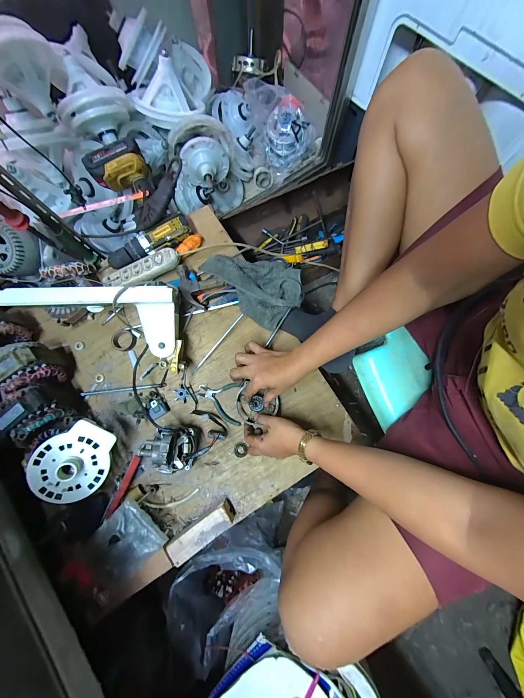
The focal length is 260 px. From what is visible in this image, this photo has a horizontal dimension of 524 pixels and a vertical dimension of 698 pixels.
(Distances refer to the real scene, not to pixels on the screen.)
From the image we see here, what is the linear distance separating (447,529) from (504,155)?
2.354 feet

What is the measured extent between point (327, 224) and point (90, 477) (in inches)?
36.81

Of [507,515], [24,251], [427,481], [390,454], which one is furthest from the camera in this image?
[24,251]

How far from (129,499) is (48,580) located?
170 millimetres

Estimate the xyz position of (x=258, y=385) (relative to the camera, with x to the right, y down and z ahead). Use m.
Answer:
(-0.005, 0.065, 0.456)

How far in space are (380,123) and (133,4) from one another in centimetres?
82.9

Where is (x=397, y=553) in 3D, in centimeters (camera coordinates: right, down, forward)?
(16.7, 25.2, 31.7)

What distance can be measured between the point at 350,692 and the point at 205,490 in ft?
1.328

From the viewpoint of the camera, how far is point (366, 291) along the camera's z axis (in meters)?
0.352

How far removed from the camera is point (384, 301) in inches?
13.31

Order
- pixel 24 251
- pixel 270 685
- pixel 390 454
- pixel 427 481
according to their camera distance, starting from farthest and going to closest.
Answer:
1. pixel 24 251
2. pixel 270 685
3. pixel 390 454
4. pixel 427 481

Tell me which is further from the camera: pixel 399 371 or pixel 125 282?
pixel 125 282

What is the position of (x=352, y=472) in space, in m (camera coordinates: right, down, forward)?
(0.121, 0.166, 0.346)

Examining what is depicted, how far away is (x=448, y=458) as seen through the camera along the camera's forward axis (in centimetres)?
34.4

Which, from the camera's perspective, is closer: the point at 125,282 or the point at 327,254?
the point at 125,282

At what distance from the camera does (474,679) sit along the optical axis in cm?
69.2

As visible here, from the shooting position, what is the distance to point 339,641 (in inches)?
11.14

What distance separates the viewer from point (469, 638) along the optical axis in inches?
28.28

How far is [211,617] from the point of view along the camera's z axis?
0.544 meters

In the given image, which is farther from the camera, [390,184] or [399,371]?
[399,371]

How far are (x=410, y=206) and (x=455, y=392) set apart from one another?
0.280 metres

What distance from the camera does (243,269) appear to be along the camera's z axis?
55.8 centimetres

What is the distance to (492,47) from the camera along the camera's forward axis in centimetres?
43.6
